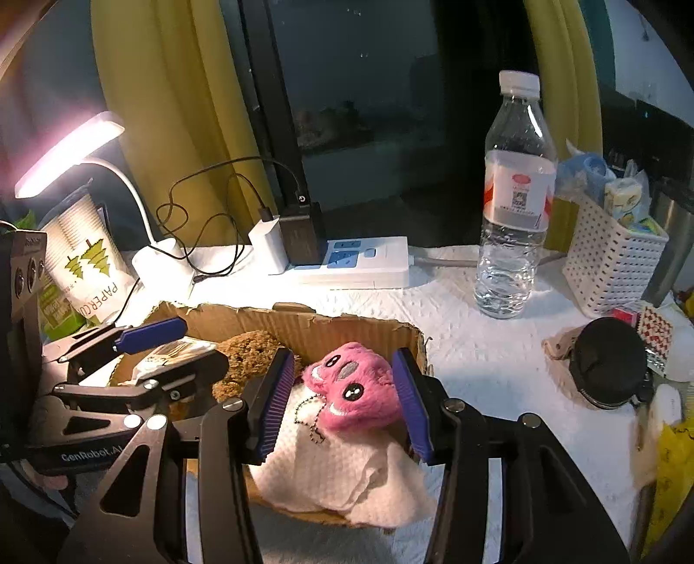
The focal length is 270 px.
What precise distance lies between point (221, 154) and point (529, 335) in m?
0.590

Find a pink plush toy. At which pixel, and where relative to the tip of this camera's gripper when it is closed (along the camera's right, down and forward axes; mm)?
(353, 391), offset (4, 22, 8)

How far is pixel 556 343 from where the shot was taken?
189 mm

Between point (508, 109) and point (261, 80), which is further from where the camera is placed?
point (261, 80)

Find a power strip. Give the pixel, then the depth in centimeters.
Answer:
(360,260), 30.9 centimeters

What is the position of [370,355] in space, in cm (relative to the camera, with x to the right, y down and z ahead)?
(1.7, 4.4, 16.0)

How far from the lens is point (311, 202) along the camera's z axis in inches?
11.24

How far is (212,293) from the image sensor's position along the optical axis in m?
0.347

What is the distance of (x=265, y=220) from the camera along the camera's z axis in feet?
0.993

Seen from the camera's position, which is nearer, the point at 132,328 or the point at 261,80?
the point at 132,328

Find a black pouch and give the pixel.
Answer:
[607,359]

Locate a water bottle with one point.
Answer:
[513, 212]

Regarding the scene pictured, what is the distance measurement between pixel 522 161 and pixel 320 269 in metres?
0.235

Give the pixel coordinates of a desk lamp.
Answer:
[69, 152]

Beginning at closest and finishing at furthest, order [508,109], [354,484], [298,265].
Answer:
[354,484]
[508,109]
[298,265]

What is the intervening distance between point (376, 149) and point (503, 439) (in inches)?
28.41

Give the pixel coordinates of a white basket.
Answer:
(612, 260)

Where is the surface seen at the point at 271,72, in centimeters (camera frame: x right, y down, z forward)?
(-17.3, -50.5, 47.7)

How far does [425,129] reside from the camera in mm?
616

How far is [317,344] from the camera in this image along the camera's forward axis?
0.655 feet

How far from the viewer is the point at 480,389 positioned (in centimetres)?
18.7

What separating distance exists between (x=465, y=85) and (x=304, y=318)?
2.466ft

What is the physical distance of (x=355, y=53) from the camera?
0.479m
